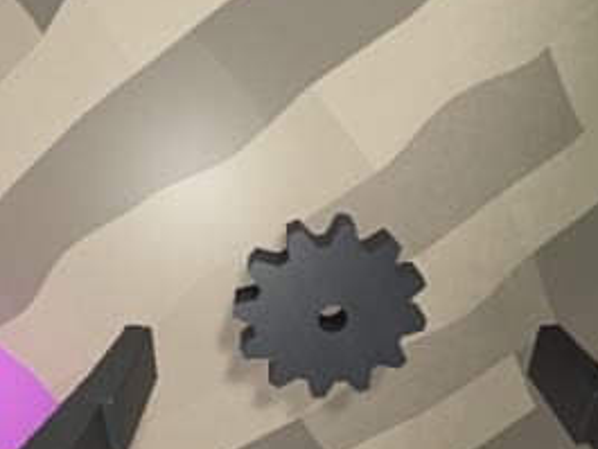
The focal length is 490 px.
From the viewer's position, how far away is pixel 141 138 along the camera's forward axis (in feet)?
0.353

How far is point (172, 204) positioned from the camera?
0.113m

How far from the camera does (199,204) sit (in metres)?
0.113

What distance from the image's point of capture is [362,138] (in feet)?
0.365

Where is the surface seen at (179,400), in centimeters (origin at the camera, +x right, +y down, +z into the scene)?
(-3.3, 5.0, 13.0)

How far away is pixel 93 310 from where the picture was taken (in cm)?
12.0

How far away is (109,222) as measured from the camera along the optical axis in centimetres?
11.3

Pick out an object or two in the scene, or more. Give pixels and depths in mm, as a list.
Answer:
- gear (319, 285): 112 mm

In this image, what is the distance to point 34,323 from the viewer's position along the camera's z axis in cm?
12.0

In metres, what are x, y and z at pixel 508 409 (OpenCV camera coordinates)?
(0.067, 0.059, 0.139)

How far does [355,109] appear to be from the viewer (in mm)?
109
